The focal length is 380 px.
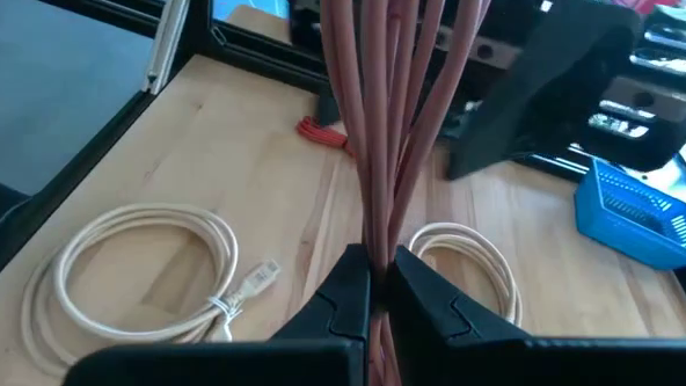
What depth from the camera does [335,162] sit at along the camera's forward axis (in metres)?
0.464

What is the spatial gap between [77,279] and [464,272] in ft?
1.196

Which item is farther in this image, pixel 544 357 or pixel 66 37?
pixel 66 37

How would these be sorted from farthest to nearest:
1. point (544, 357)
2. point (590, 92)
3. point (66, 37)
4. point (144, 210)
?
point (66, 37), point (144, 210), point (590, 92), point (544, 357)

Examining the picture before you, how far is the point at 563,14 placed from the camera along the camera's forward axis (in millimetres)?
125

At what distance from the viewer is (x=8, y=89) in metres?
1.309

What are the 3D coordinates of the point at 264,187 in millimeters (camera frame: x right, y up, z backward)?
(-85, 6, -409)

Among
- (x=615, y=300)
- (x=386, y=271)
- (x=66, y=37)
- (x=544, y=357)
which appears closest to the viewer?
(x=544, y=357)

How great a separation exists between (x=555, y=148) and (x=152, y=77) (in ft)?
1.492

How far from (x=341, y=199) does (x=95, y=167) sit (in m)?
0.250

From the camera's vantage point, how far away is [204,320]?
0.937 ft

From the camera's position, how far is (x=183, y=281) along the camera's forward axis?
0.319 meters

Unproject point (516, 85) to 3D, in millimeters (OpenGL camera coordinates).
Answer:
(55, 34, -118)

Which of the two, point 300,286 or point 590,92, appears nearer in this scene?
point 590,92

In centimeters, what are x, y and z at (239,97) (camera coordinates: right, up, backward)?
(-13.5, 12.4, -49.2)

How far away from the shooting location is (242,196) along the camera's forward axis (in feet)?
1.289

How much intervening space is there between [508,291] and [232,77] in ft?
1.439

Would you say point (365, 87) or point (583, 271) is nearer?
point (365, 87)

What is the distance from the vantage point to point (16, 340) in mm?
259

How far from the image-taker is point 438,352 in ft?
0.199

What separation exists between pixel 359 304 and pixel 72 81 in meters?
1.741

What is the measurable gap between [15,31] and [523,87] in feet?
6.654

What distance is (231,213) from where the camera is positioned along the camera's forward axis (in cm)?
37.5
